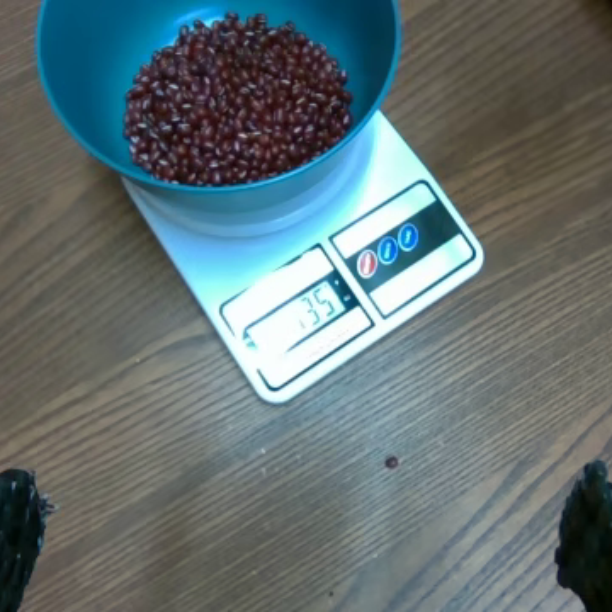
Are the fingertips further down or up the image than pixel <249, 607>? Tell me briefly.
The fingertips are further up in the image.

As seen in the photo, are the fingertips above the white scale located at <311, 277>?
No.

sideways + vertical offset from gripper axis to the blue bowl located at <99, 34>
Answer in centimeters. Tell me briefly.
Move 10.9 centimeters to the left and 7.4 centimeters up.

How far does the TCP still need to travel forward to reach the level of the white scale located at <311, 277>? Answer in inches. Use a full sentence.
The along-axis distance from the fingertips to the white scale located at <311, 277> works out to 8.4 inches.

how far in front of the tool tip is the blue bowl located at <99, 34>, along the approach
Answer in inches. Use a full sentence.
For the fingertips to be even with the blue bowl located at <99, 34>, the arm must advance 9.6 inches.

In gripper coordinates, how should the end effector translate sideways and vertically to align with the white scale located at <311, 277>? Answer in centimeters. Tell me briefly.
Shift 0.1 centimeters to the right and 4.8 centimeters down.

